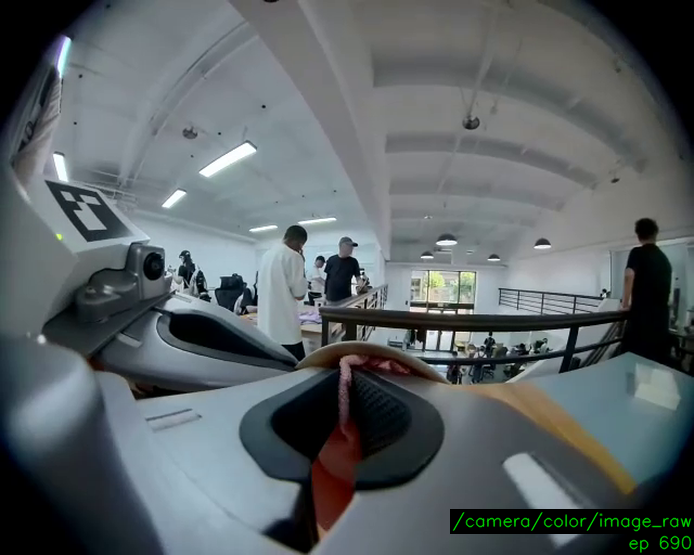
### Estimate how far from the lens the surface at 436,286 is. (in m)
6.38 meters

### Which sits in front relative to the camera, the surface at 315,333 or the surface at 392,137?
The surface at 315,333

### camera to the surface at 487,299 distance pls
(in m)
5.79 meters

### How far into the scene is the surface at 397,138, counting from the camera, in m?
2.45 meters

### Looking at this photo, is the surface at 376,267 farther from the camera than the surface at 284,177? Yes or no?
Yes

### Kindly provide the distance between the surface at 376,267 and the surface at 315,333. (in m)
4.88 meters

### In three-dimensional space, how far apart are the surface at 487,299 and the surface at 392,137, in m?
7.13 meters

